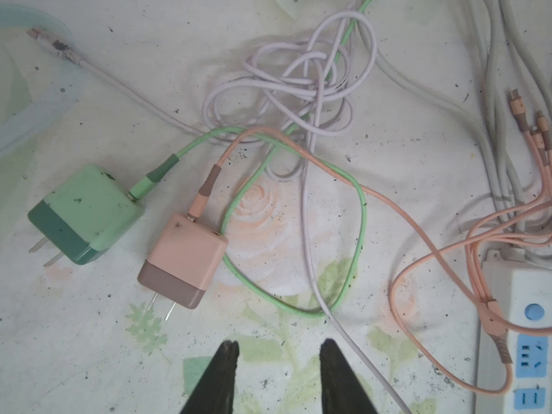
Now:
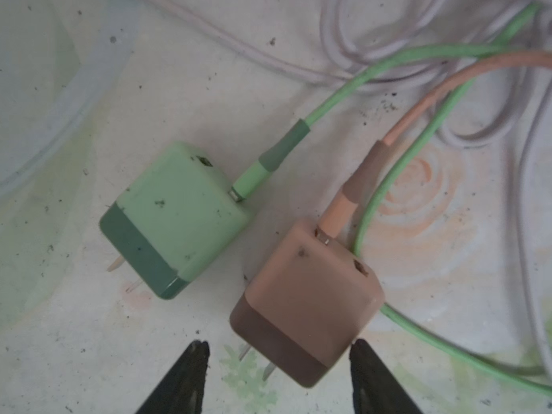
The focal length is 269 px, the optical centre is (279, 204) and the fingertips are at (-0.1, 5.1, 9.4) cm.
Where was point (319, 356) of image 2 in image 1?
[194, 284]
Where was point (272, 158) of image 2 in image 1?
[155, 175]
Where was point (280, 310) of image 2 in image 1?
[171, 263]
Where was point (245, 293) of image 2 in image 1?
[147, 259]
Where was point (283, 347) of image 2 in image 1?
[172, 285]
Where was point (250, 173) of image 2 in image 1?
[141, 183]
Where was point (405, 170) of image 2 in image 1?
[250, 190]
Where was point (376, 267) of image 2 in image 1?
[233, 246]
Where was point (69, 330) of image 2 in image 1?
out of view
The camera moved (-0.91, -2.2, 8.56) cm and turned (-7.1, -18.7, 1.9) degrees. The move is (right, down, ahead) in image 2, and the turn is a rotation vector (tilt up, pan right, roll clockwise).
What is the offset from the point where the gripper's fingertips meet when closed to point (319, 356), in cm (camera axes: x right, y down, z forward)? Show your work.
In image 1: (194, 284)
Lens distortion: small
Corrected for the turn = (194, 284) rotated by (7.1, 18.7, -1.9) degrees = (288, 247)
Parallax in y = 247 - 356 = -109 px
Pixels from centre = 247 - 204 = 43 px
Depth = (focal length * move down - pixels from centre * move ahead) / parallax = (269 * (-2.2) - 43 * 8.56) / (-109) = (-591.8 - 368.08) / (-109) = -959.88 / (-109) = 8.8 cm
Right of the camera ~ 1.3 cm
Down from the camera ~ 4.7 cm
From the fingertips = (right, down, depth) - fingertips = (1.3, 4.7, 8.8) - (-0.1, 5.1, 9.4) = (1.4, -0.4, -0.6) cm
Between the fingers? yes
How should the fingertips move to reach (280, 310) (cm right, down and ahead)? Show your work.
In image 1: (171, 263)
Lens distortion: small
Corrected for the turn = (171, 263) rotated by (7.1, 18.7, -1.9) degrees = (266, 228)
Parallax in y = 228 - 310 = -82 px
Pixels from centre = 228 - 204 = 24 px
Depth = (focal length * move down - pixels from centre * move ahead) / parallax = (269 * (-2.2) - 24 * 8.56) / (-82) = (-591.8 - 205.44) / (-82) = -797.24 / (-82) = 9.7 cm
Right of the camera ~ 0.0 cm
Down from the camera ~ 3.6 cm
From the fingertips = (right, down, depth) - fingertips = (0.0, 3.6, 9.7) - (-0.1, 5.1, 9.4) = (0.1, -1.5, 0.3) cm
Between the fingers? maybe
